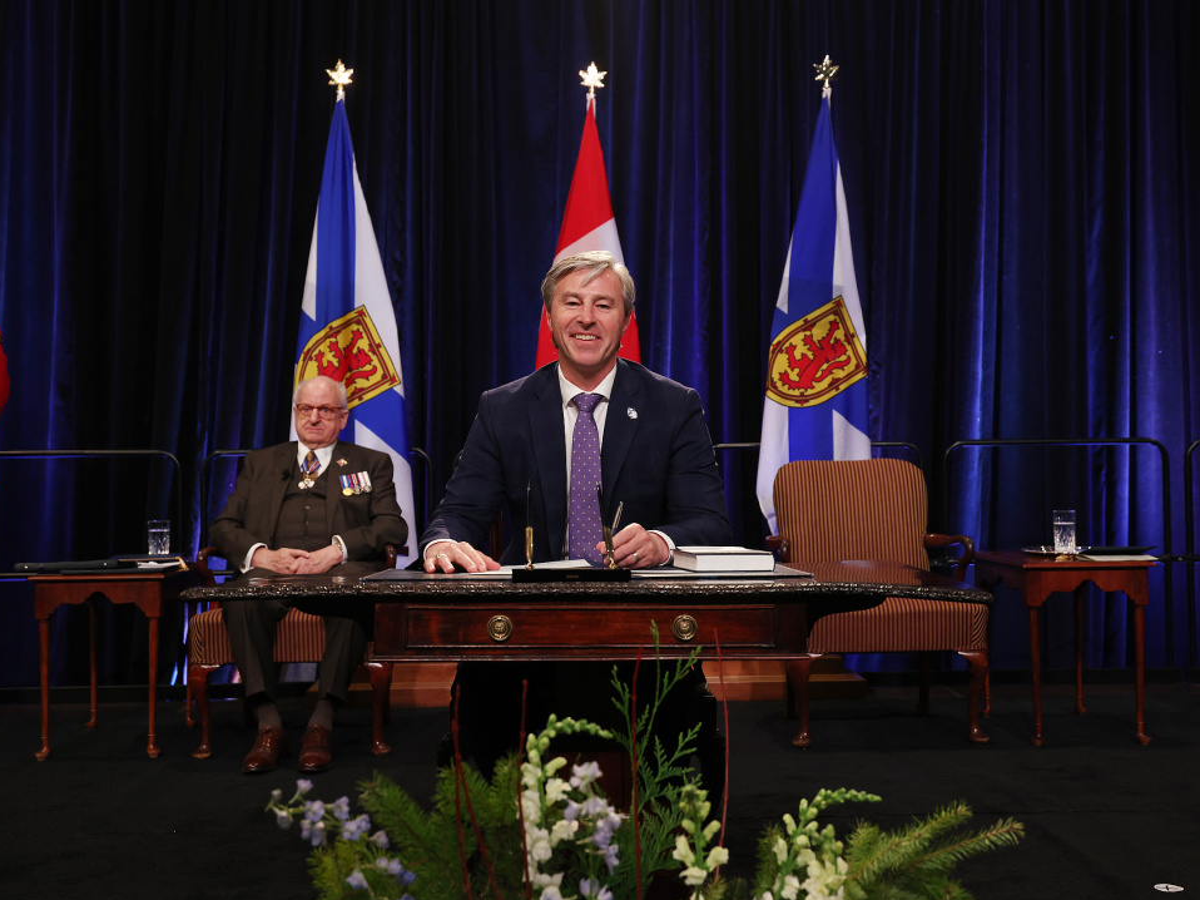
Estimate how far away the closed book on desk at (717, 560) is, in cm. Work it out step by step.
Opposite edges: (673, 558), (774, 558)
True span ~ 17.1 cm
Span in pixels = 774 - 673 = 101 px
Focal length ~ 1040 px
Distance = focal length * true span / span in pixels = 1040 * 17.1 / 101 = 176.1 cm
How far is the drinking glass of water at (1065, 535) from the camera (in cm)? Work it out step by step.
Opposite edges: (1063, 510), (1065, 554)
True span ~ 15.8 cm
Span in pixels = sqrt((1065 - 1063)**2 + (554 - 510)**2) = 44 px
Distance = focal length * true span / span in pixels = 1040 * 15.8 / 44 = 373.5 cm
